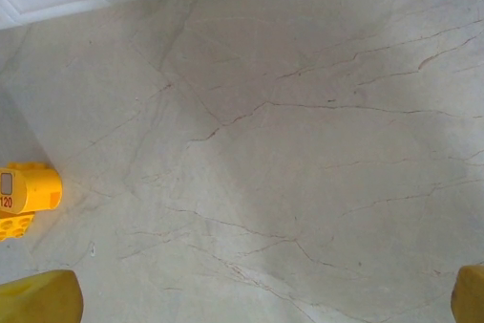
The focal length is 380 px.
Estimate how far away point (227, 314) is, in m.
0.249
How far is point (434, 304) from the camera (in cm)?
18.7
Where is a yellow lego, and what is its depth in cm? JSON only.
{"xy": [23, 188], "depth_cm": 31.7}
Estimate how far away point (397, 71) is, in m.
0.197
